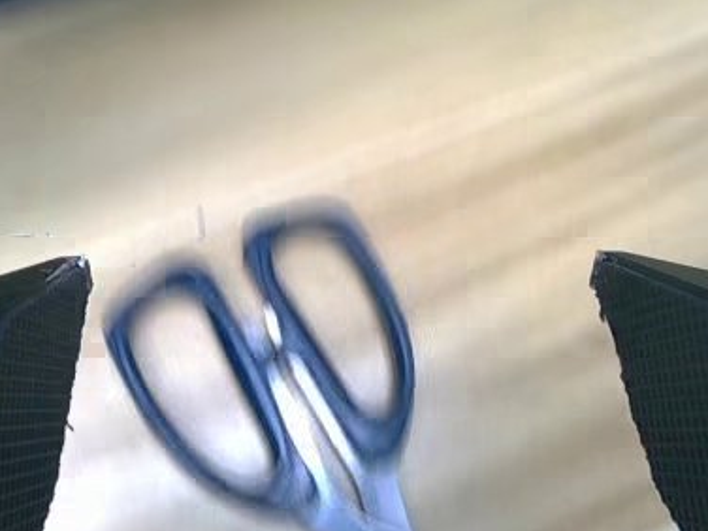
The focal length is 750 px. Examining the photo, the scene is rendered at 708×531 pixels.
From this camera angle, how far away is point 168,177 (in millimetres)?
244

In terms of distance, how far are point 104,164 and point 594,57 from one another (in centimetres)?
18.7

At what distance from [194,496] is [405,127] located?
0.463ft

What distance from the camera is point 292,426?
0.22 m

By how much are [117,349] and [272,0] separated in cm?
14.2

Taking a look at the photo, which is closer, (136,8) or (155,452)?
(155,452)

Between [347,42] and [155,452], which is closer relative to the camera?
[155,452]

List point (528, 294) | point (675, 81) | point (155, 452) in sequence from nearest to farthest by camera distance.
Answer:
1. point (155, 452)
2. point (528, 294)
3. point (675, 81)

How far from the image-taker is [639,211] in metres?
0.27

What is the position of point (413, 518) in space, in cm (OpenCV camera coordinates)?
(1.6, 7.2, 21.9)

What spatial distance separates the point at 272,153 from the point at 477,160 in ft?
0.24

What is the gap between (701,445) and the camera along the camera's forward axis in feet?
0.27

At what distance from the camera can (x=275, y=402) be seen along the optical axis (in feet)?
0.74

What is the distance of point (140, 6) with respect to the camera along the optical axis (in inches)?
10.37

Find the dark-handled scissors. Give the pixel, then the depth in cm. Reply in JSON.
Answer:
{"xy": [296, 386], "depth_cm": 22.7}

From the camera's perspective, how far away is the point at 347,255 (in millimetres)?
245

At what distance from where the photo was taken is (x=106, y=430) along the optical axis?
0.21 metres

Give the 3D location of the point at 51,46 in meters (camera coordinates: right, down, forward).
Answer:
(-0.108, -0.079, 0.253)
